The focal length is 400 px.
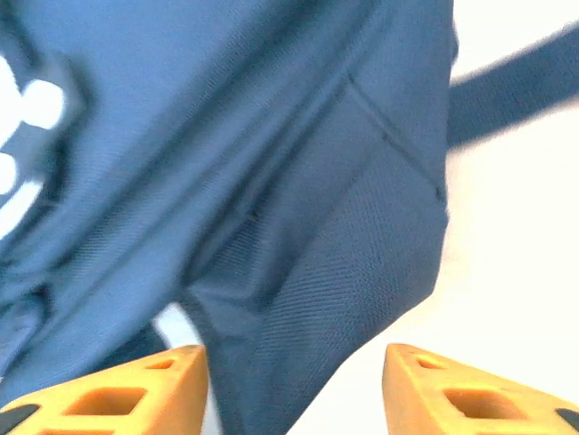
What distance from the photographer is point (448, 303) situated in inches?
5.37

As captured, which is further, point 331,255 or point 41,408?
point 331,255

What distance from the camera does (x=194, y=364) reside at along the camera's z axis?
0.276ft

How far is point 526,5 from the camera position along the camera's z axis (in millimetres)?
138

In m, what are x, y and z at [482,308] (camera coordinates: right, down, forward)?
(0.065, 0.031, 0.132)

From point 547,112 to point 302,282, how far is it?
10.2cm

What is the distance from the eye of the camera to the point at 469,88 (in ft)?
0.460

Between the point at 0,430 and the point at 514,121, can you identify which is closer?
the point at 0,430

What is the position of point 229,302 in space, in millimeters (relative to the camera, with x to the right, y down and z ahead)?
(-18, 25, 118)

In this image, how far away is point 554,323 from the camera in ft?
0.405

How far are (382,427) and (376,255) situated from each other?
0.073 metres

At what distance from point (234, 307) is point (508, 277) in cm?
9.0

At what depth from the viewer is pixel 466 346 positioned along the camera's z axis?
132mm

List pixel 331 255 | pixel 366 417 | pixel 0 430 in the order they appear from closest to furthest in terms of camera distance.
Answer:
pixel 0 430
pixel 331 255
pixel 366 417

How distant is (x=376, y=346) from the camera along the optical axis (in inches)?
5.66

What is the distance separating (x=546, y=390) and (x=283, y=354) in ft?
0.280

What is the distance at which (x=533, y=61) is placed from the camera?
133 millimetres

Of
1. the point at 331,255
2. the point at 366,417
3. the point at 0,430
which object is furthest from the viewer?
the point at 366,417

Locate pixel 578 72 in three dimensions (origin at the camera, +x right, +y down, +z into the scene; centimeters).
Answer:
(9.5, -4.8, 12.8)

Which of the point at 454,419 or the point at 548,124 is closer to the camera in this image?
the point at 454,419

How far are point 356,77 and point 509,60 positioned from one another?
0.066 metres

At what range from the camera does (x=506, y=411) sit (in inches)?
2.66
